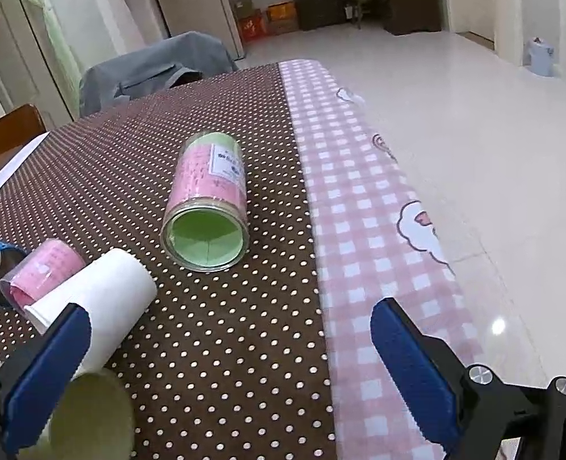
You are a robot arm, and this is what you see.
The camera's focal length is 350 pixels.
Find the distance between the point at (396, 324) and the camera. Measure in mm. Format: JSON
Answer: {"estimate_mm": 100}
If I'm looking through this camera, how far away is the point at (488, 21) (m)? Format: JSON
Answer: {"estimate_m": 2.648}
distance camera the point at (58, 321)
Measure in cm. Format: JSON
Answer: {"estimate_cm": 8.8}
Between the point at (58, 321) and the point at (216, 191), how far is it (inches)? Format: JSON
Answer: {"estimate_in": 7.3}
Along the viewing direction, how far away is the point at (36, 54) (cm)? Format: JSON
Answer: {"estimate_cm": 173.9}
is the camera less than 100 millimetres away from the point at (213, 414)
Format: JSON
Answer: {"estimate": false}
